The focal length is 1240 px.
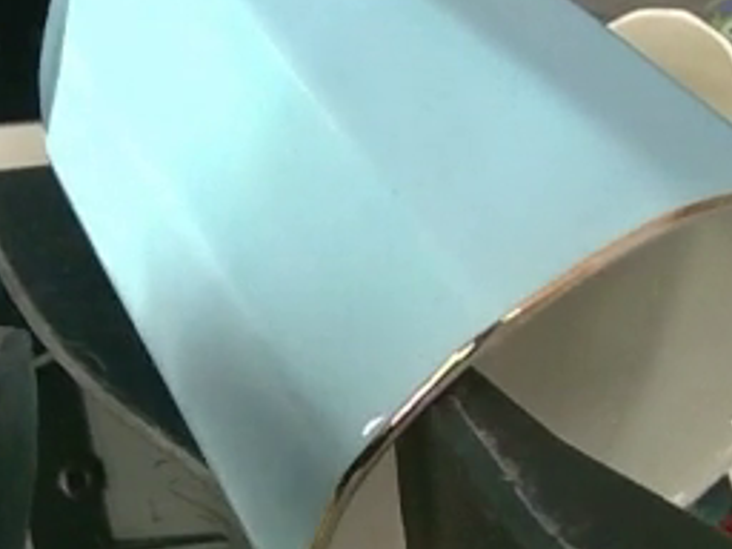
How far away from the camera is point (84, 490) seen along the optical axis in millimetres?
232

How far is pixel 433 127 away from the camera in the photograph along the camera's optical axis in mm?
137

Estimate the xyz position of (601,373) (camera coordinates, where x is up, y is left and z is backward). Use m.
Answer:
(-0.014, -0.033, -0.181)

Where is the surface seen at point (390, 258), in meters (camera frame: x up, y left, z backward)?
(0.002, -0.002, -0.131)

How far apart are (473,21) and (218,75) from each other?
0.032 meters

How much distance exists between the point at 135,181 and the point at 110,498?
3.56 inches

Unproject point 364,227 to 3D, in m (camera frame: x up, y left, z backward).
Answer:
(0.005, 0.000, -0.134)

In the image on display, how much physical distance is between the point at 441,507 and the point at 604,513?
0.025 meters

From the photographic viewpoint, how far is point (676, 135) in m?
0.137

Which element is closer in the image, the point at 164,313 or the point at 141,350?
the point at 164,313

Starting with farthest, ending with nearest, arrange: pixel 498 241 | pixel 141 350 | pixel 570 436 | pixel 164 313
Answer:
pixel 141 350 → pixel 570 436 → pixel 164 313 → pixel 498 241

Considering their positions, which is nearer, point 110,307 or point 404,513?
point 404,513

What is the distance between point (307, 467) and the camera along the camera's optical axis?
0.135 m

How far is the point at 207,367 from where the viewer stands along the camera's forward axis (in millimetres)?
151

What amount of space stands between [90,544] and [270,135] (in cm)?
11.5

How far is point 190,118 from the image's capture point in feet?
0.512

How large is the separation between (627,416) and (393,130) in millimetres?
65

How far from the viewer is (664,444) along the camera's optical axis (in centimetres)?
17.9

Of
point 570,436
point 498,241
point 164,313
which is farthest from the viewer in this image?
point 570,436

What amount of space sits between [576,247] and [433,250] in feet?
0.047

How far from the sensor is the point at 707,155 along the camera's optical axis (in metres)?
0.135

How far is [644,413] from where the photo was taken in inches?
7.07

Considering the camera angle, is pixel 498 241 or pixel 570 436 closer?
pixel 498 241
